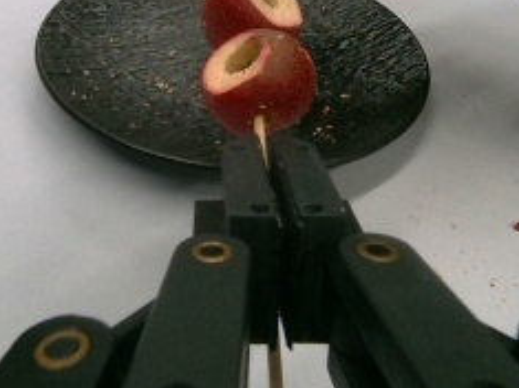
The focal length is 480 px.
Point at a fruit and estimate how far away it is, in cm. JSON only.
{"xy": [257, 73], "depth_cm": 14.6}
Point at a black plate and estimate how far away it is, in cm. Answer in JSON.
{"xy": [122, 45], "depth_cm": 26.7}
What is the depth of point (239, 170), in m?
0.095
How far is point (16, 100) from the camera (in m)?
0.244
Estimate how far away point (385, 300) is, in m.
0.060
